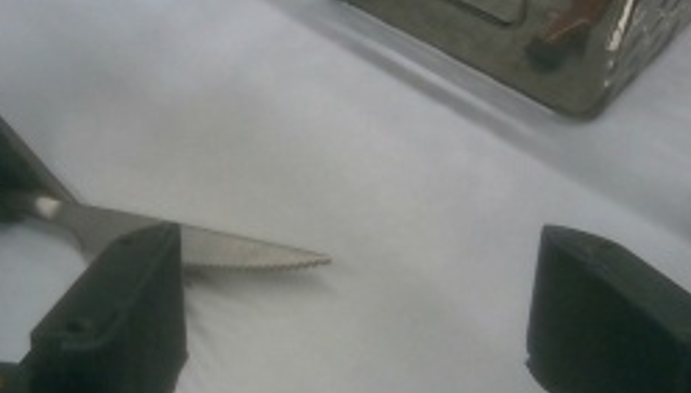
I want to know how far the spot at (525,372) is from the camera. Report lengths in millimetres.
About 193 mm.
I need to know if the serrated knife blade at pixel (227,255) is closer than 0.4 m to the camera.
Yes.
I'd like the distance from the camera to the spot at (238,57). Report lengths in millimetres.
About 296 mm.
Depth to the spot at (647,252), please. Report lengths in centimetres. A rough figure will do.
About 21 cm.
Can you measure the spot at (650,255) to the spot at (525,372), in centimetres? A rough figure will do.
About 6 cm.
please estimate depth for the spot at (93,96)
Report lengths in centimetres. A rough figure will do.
About 29 cm.
